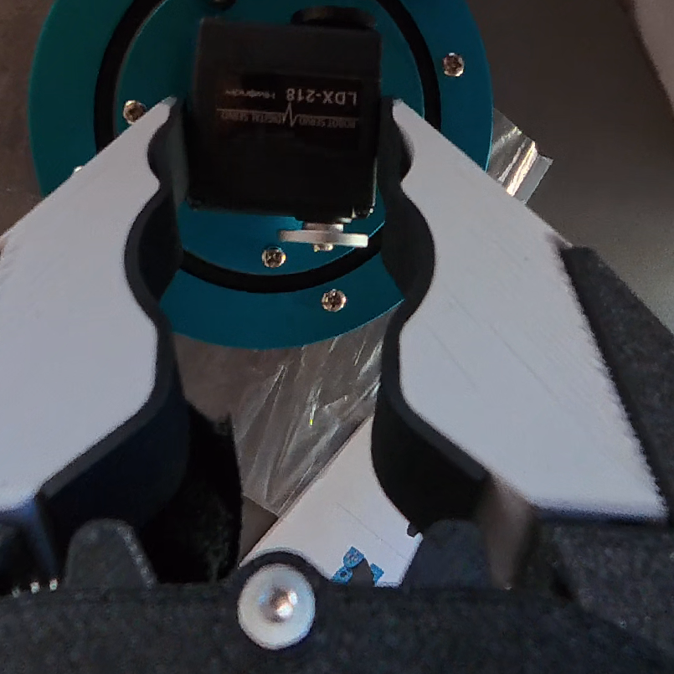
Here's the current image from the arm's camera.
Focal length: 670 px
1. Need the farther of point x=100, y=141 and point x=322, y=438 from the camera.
In this photo, of point x=100, y=141 and point x=322, y=438, the more distant one is point x=322, y=438.
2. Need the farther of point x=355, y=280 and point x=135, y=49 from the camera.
Of point x=355, y=280 and point x=135, y=49, the one sitting further away is point x=355, y=280.
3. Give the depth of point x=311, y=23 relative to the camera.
Point x=311, y=23 lies at roughly 136 mm from the camera.
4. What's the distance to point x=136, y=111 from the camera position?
Point x=136, y=111 appears at a camera distance of 153 mm.
